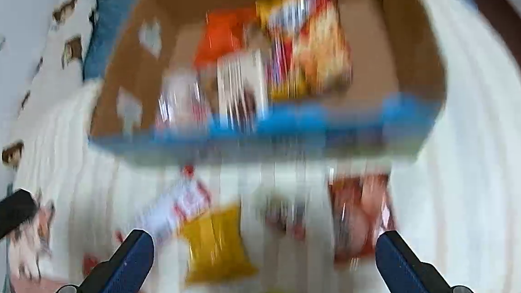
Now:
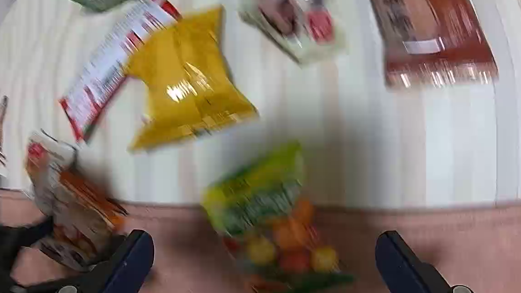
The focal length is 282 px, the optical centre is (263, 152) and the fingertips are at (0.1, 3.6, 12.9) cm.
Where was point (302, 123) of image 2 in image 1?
[285, 282]
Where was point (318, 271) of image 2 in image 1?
out of view
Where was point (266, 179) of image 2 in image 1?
out of view
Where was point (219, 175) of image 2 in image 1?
out of view
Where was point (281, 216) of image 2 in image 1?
out of view
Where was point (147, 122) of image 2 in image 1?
[190, 271]
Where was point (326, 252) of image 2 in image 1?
out of view
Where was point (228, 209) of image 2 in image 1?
out of view
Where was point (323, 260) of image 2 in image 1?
out of view
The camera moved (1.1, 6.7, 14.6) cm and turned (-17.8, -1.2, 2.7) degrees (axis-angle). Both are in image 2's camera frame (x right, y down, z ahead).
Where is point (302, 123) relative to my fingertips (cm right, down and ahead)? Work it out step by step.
In image 1: (285, 282)
Lens distortion: too large to triangulate
Depth ≈ 17.3 cm
Right of the camera = (x − centre x) × depth ÷ focal length = (302 − 263) × 17.3 ÷ 282 = 2.4 cm
Down from the camera = (y − centre y) × depth ÷ focal length = (123 − 152) × 17.3 ÷ 282 = -1.8 cm
Offset = (right, down, depth) − fingertips = (2.4, -1.8, 17.3) − (0.1, 3.6, 12.9) = (2.3, -5.4, 4.4) cm
If I closed now, would that point be between the fingertips? no
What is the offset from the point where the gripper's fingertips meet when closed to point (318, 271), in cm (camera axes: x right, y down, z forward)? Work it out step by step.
In image 1: out of view, so can't triangulate
Depth ≈ 16.2 cm
Right of the camera ≈ 3.4 cm
Down from the camera ≈ 7.4 cm
Offset = (right, down, depth) − fingertips = (3.4, 7.4, 16.2) − (0.1, 3.6, 12.9) = (3.3, 3.8, 3.3) cm
If I closed now, would that point be between the fingertips? no
